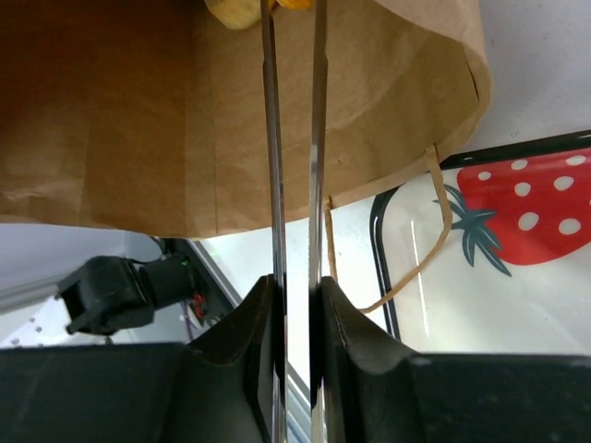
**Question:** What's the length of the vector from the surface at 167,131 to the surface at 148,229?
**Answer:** around 73 mm

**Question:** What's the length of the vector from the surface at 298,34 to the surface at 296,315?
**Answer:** around 236 mm

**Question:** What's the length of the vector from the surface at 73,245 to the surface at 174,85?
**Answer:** around 568 mm

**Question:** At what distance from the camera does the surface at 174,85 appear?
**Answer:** around 270 mm

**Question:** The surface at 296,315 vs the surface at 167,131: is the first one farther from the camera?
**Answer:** yes

